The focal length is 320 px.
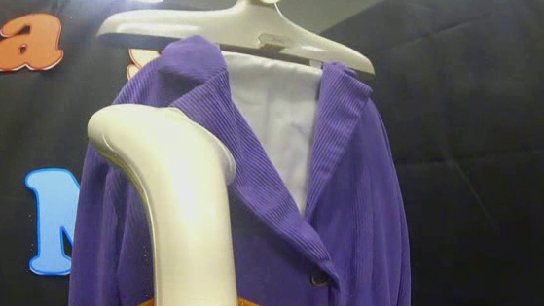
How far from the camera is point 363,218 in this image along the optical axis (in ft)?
1.127

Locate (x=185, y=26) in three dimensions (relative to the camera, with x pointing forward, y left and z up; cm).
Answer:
(33.6, 9.3, 17.1)

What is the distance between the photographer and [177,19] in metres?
0.336

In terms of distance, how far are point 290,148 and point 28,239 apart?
695 mm

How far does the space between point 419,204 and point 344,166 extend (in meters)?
0.546

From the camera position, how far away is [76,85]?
0.767m

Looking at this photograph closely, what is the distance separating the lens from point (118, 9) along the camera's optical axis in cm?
92.3

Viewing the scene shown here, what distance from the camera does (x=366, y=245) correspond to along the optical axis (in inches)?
13.20

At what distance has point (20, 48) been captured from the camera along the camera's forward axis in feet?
2.208

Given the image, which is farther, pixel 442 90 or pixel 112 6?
pixel 112 6

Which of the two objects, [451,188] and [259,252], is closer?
[259,252]

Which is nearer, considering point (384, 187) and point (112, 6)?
point (384, 187)

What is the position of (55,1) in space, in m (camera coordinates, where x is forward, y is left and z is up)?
(0.772, 0.679, 0.609)

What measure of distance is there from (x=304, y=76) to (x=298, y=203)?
0.567ft

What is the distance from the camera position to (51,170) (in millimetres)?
665

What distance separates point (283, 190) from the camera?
0.927 feet

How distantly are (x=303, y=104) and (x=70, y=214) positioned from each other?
659 millimetres
